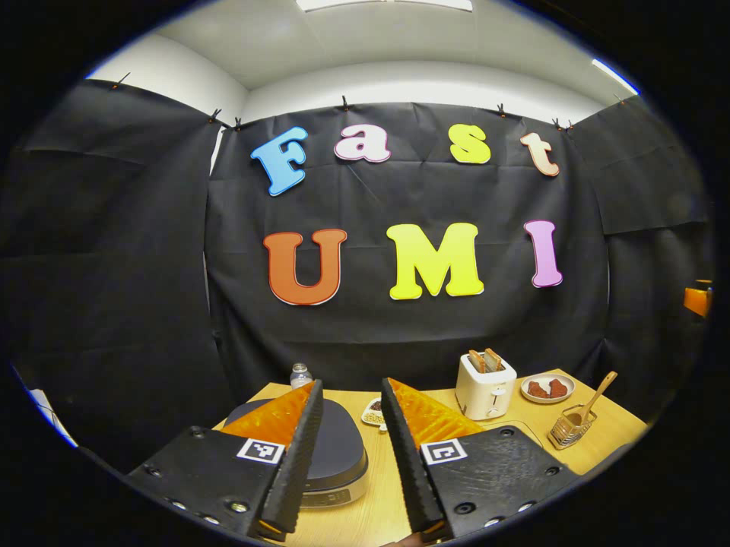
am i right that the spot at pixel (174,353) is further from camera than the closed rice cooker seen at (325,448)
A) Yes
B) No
A
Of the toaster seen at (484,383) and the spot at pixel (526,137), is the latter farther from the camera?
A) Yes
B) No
A
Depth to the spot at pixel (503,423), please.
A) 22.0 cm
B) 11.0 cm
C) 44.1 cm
C
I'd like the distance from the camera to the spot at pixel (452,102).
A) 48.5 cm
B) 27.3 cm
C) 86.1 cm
C
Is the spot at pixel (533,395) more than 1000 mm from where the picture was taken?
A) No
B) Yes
A
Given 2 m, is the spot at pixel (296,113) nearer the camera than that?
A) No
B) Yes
B
